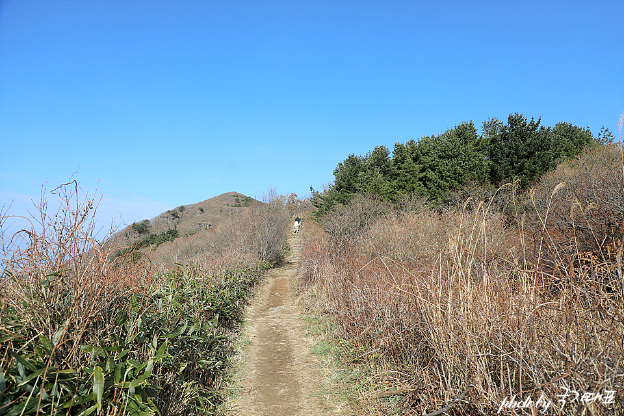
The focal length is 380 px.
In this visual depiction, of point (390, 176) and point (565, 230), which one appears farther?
point (390, 176)

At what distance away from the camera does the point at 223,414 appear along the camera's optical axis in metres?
4.90

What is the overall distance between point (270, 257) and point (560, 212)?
13.8m

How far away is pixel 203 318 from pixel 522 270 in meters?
4.82

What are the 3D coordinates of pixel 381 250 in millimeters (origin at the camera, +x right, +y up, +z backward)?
(2064, -1257, -11266)

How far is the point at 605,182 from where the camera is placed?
952cm

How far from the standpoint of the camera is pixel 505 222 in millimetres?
13805

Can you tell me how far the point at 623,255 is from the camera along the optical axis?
374 cm

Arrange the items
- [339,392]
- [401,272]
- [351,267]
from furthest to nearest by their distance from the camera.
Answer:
[351,267], [401,272], [339,392]

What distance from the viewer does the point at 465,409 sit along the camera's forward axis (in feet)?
10.2

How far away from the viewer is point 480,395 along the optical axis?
298 centimetres

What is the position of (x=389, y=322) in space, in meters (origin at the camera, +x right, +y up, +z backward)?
(1.05, -1.56, -5.19)

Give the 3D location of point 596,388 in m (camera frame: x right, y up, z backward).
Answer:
(1.67, -1.06, -2.24)

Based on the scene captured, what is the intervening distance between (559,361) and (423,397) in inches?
62.8

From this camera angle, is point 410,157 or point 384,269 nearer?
point 384,269

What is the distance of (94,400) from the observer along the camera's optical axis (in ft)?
9.12

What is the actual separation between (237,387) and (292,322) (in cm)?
409

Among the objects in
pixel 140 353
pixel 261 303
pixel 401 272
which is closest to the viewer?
pixel 140 353

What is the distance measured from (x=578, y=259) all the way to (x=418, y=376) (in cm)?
203

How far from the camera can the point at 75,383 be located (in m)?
2.75

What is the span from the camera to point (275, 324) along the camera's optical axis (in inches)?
384

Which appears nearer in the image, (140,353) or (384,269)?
(140,353)

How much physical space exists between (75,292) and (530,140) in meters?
24.7
